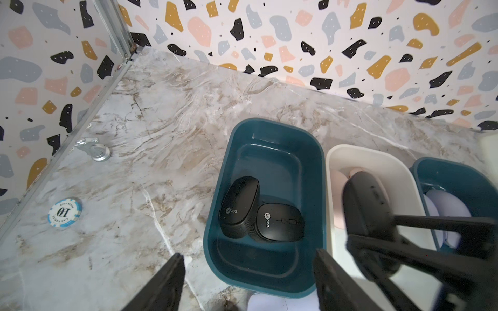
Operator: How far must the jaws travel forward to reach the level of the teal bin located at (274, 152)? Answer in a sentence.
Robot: Along the tool axis, the teal bin located at (274, 152) sits beyond the tool tip by 0.263 m.
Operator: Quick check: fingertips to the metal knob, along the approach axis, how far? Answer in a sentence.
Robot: In the gripper's forward direction, the gap from the tips to the metal knob measures 0.210 m.
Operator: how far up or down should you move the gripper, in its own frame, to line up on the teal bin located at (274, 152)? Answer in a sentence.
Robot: The gripper's vertical error to the teal bin located at (274, 152), expressed in its own frame, is 0.057 m down.
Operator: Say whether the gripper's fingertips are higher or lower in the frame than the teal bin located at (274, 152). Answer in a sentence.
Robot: In the frame, the gripper's fingertips appear lower than the teal bin located at (274, 152).
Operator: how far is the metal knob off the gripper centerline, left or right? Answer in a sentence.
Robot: The lateral move that lines the hand up with the metal knob is 0.253 m left.
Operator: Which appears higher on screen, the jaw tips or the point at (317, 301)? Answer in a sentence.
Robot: In the photo, the jaw tips appear higher than the point at (317, 301).
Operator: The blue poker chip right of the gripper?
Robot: No
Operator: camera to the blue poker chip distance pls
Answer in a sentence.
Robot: The picture puts the blue poker chip at a depth of 0.265 m.
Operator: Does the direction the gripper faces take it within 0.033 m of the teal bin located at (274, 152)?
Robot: No
